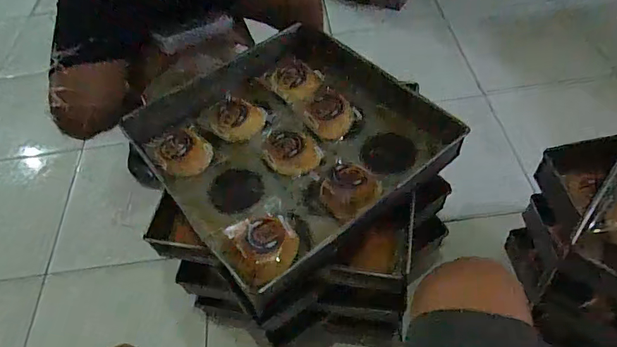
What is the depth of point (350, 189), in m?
0.626
